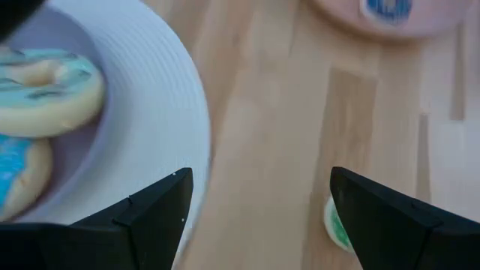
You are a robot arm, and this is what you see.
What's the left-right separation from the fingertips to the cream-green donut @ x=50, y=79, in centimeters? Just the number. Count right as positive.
-14.8
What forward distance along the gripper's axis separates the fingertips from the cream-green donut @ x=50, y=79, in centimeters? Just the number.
7.9
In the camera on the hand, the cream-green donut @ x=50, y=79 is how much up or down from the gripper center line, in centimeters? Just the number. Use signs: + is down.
-3.6
